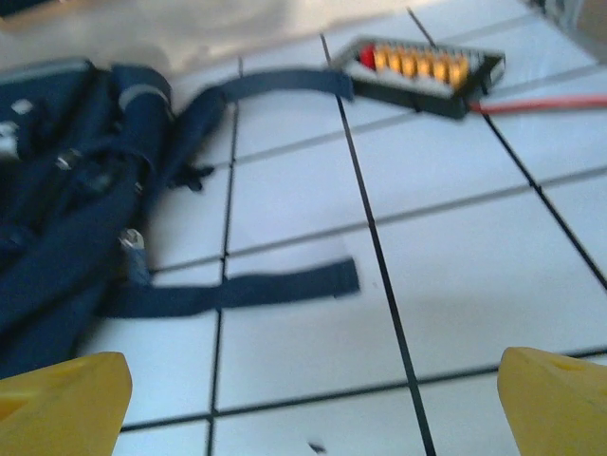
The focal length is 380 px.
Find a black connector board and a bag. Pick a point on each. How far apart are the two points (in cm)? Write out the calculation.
Black connector board: at (427, 78), depth ≈ 29.2 cm
Bag: at (93, 144), depth ≈ 27.4 cm
Gap across the image ≈ 25.8 cm
Depth gap = 29.2 − 27.4 = 1.8 cm
Total distance = √(gap across the image² + depth gap²) = √(25.8² + 1.8²) = 25.9 cm
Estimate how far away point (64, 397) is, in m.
0.07
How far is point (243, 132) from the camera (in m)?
0.34
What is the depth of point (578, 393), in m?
0.07
